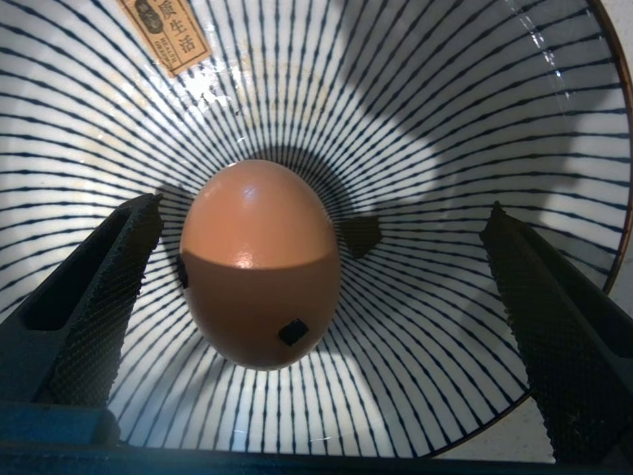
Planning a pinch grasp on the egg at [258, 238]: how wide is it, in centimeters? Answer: Looks like 3.9 cm.
